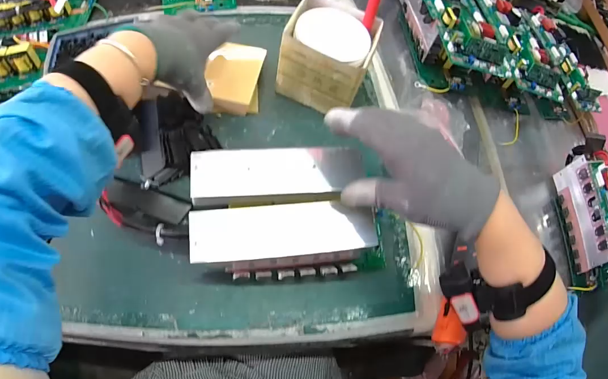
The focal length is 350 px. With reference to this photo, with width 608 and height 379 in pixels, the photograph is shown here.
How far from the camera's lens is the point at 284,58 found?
1.319 ft

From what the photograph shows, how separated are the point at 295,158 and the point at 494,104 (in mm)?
436

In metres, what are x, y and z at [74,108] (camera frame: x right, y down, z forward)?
(-0.148, -0.056, 0.189)

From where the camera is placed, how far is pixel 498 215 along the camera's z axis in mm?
241

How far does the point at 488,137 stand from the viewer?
20.30 inches

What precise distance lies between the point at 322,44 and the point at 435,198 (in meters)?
0.230

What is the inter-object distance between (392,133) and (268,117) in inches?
9.01

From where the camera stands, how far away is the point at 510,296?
0.827 feet

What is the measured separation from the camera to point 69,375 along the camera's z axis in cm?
79.6

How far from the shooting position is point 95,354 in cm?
91.4

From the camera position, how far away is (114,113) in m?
0.235

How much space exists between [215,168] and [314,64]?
179 millimetres

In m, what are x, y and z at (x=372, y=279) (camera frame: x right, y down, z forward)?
(0.084, 0.104, 0.401)

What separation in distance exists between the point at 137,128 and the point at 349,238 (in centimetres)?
29.3

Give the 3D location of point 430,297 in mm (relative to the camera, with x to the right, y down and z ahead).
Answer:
(163, 129, 397)

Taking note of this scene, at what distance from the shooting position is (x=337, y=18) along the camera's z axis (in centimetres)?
40.7

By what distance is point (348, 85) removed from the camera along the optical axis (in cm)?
40.0

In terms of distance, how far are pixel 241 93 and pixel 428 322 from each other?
0.370 m
